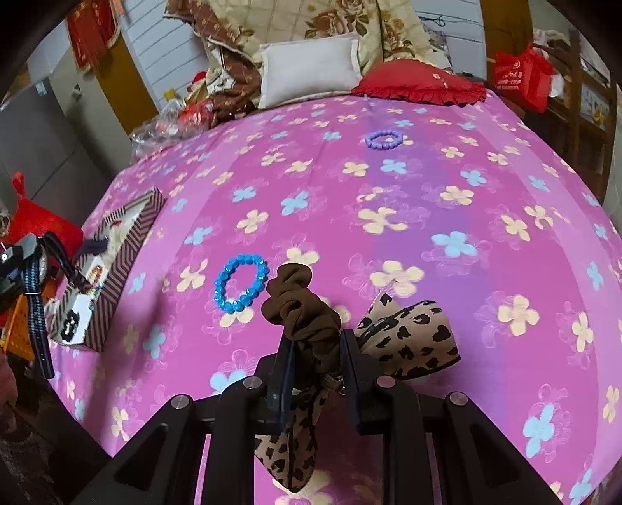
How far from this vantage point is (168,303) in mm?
243

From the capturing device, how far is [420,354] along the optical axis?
0.10 m

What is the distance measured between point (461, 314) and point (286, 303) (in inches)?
5.59

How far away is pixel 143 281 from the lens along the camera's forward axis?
28.1 cm

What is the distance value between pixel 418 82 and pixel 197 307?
27.55 inches

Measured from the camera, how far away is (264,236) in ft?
0.87

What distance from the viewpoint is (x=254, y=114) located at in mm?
772

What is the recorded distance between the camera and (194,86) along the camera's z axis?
784 mm

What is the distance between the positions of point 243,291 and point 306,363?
0.13 meters

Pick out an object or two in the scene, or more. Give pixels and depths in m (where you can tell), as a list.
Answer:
- white pillow [306,72]: 0.661 m
- leopard-print bow [411,343]: 0.106 m
- brown scrunchie [301,306]: 0.110 m
- purple bead bracelet [383,140]
- blue bead bracelet [241,283]

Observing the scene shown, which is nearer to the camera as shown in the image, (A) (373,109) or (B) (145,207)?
(B) (145,207)

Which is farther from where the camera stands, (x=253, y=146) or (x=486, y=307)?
(x=253, y=146)

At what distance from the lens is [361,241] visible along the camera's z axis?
22.8 cm

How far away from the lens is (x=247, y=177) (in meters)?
0.36

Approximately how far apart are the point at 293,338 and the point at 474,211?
243mm

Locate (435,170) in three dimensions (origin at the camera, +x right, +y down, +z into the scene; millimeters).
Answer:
(164, -141, 269)

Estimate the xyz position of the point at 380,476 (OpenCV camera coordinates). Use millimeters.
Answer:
(44, 133, 112)

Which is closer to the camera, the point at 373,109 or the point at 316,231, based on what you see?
the point at 316,231
